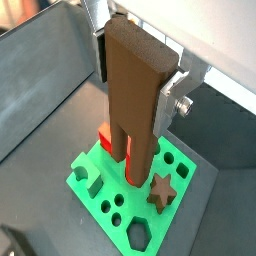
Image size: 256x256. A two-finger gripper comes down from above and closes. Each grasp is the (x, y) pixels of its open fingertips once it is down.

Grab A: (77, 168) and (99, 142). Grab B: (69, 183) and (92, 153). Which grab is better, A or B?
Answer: B

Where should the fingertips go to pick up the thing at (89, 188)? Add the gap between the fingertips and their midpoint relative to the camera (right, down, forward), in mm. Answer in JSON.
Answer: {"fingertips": [[85, 203], [91, 153]], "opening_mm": 89, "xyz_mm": [-82, 84, 355]}

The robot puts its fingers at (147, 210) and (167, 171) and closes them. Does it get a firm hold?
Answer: Yes

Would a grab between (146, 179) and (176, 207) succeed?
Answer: Yes

